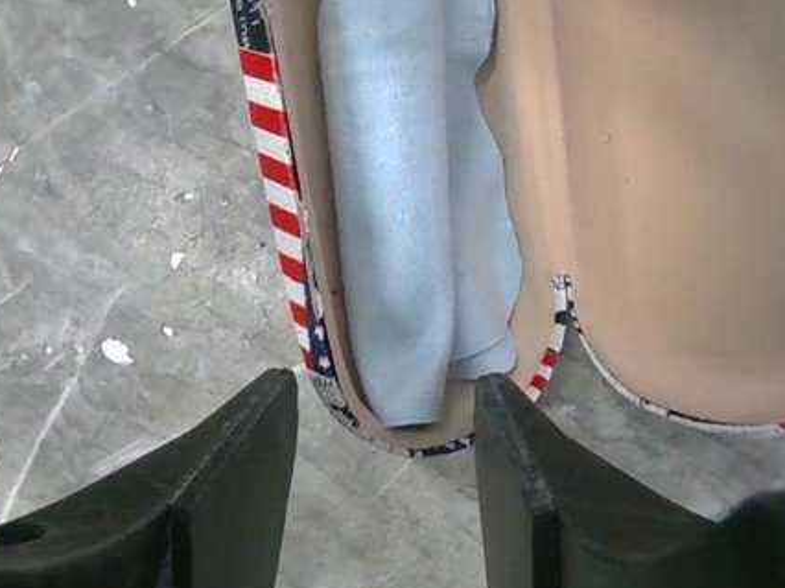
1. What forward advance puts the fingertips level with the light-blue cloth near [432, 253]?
about 1.2 cm
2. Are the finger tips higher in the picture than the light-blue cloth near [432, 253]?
no
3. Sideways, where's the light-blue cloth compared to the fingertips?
right 0.8 cm
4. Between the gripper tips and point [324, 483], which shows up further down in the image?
point [324, 483]
